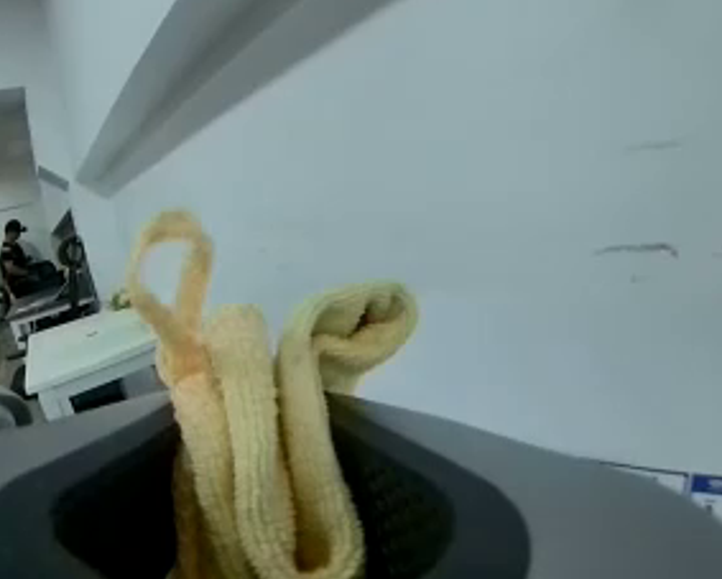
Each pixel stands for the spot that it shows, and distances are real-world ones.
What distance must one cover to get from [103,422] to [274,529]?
1.87 inches

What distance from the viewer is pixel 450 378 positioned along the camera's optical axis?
604 millimetres

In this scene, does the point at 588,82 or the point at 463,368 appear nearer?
the point at 588,82

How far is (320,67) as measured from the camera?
56.3cm

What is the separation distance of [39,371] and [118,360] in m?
0.279

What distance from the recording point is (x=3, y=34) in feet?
4.251

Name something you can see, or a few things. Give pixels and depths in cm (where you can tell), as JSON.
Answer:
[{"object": "printed label", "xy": [718, 508]}, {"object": "cloth", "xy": [271, 447], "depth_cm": 9.1}]

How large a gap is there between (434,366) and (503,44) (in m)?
0.452

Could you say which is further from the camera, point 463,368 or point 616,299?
point 463,368

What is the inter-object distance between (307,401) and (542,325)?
44.5 centimetres

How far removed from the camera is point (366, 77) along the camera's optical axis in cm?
51.5

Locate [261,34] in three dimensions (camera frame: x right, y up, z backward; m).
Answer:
(-0.173, 0.487, -0.616)

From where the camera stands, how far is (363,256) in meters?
0.644

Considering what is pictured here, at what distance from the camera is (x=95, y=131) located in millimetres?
1071

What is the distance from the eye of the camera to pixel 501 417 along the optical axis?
0.561m

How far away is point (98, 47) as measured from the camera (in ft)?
2.738

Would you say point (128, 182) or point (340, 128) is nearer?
point (340, 128)

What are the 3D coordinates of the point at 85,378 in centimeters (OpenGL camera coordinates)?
(-80.4, -30.6, -97.9)
